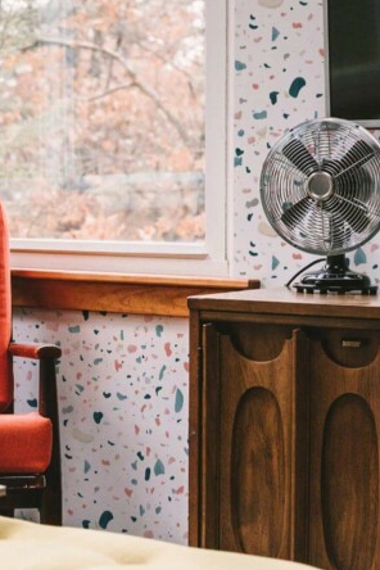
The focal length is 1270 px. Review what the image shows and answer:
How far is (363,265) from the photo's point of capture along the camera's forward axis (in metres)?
2.97

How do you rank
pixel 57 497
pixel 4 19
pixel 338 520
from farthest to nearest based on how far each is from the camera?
pixel 4 19 > pixel 57 497 > pixel 338 520

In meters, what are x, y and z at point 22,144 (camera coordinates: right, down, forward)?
(-0.47, -0.39, 3.55)

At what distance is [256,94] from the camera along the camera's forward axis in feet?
10.1

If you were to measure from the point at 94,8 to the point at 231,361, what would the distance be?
1.30 metres

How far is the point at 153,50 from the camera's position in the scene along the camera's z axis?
3339mm

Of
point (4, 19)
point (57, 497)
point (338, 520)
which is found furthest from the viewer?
point (4, 19)

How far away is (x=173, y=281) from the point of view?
3155mm

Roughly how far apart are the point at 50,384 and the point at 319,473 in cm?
76

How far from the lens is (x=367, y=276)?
2884mm

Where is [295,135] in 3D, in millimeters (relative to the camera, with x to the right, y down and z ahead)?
(228, -323, 2753)

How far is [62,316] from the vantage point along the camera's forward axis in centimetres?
338

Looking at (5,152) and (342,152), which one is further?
(5,152)

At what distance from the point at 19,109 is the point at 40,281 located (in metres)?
0.52

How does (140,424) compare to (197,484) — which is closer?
(197,484)

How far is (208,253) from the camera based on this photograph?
10.6ft

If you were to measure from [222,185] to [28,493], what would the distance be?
919mm

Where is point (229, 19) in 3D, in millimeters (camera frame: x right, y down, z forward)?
(98, -663, 3181)

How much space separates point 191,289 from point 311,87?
569 millimetres

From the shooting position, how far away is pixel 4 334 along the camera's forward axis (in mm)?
3112

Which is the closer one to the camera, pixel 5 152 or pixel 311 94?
pixel 311 94

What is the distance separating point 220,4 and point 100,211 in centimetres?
64

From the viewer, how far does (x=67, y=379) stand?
3365mm
